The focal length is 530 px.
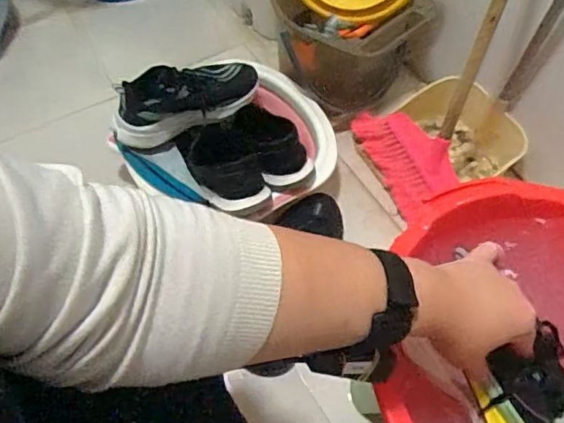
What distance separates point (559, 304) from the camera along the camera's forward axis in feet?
1.936

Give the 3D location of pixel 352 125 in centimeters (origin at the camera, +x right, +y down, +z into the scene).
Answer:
(14.1, -17.1, 106.1)

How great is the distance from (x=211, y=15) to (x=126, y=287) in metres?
1.073

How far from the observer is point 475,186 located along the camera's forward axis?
1.912ft

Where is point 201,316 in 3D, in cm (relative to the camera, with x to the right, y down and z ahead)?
(-4.7, 6.1, 30.9)

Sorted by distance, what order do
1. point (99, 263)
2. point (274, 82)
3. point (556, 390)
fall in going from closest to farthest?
point (99, 263) < point (556, 390) < point (274, 82)

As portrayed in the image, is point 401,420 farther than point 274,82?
No

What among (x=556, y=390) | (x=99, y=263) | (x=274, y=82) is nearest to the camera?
(x=99, y=263)

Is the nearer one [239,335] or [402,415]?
[239,335]

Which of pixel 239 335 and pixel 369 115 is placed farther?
pixel 369 115

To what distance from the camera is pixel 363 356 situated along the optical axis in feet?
1.340

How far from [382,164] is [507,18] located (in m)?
0.320

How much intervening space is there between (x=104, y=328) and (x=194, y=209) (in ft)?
0.309

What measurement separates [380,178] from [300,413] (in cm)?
45.9

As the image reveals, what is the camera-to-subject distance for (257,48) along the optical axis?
128.5 centimetres

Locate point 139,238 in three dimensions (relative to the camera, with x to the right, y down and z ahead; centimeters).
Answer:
(-7.9, 1.5, 29.5)

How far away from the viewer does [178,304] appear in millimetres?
302

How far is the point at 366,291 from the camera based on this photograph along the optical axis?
0.370 metres

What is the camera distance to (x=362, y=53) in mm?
957

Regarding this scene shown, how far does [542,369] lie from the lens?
516mm

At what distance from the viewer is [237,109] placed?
0.925m

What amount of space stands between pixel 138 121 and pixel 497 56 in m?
0.633

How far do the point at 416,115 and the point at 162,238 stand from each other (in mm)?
883
